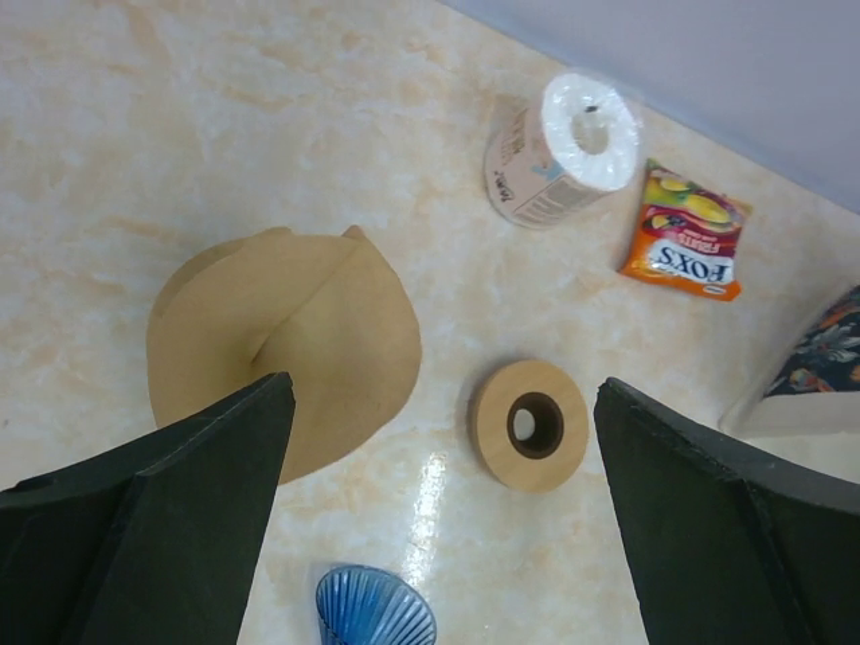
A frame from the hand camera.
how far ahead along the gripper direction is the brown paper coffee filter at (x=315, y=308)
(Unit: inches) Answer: 3.1 in.
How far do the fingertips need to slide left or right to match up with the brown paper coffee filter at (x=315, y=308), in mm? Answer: Left 58 mm.
